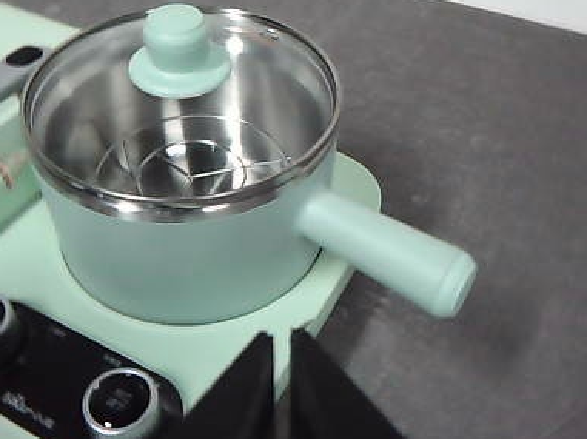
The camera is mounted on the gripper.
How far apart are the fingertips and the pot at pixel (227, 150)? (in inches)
Around 11 inches.
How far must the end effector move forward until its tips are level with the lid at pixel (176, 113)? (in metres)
Around 0.25 metres.
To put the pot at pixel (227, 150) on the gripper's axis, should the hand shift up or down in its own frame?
Down.
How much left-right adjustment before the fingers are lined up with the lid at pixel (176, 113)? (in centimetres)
Left by 5 centimetres.
